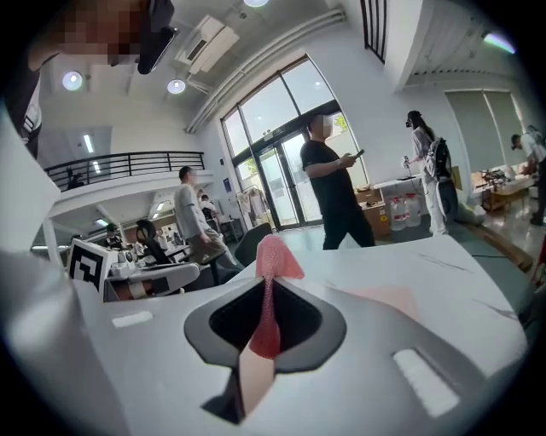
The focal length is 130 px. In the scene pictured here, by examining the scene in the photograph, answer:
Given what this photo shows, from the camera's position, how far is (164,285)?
14.2cm

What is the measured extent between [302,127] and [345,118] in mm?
965

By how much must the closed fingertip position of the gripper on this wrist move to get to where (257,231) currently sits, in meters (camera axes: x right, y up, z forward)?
(-0.108, -0.088, 0.999)

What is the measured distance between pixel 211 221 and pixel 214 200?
1.394m

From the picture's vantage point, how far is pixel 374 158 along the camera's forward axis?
6.169 feet

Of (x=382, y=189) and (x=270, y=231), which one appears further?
(x=382, y=189)

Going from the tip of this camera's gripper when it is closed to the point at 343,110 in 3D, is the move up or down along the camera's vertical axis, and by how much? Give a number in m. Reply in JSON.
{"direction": "up", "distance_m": 2.090}

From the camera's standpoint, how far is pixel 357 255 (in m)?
0.328

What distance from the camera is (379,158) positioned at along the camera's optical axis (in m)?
1.825

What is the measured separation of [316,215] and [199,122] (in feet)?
16.384

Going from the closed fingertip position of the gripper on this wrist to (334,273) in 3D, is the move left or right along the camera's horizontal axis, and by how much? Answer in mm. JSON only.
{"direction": "right", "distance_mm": 173}

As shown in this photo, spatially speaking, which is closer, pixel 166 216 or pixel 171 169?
pixel 171 169

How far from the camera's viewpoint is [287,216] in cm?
354.4

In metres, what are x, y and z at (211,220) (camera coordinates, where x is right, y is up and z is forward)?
(-1.760, -0.156, 3.641)

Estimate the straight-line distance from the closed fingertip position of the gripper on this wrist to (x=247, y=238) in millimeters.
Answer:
975

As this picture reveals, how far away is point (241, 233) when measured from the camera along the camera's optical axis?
4265 millimetres

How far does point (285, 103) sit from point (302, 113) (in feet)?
1.913

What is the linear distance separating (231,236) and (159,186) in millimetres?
2769

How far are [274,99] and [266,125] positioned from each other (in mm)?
767

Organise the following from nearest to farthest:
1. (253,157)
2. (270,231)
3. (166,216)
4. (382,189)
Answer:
(270,231) → (382,189) → (253,157) → (166,216)

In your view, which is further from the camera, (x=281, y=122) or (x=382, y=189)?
(x=281, y=122)

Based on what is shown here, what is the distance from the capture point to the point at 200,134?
425.0cm

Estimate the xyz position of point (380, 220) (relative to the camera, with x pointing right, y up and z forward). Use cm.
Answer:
(158.0, -8.8, 154.0)

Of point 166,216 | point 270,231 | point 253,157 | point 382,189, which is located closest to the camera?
point 270,231

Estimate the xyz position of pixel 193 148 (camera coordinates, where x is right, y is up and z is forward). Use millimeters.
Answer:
(-2927, 2522, 4169)

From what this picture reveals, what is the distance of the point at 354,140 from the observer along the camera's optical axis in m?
2.053

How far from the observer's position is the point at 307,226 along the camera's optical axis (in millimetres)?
3266
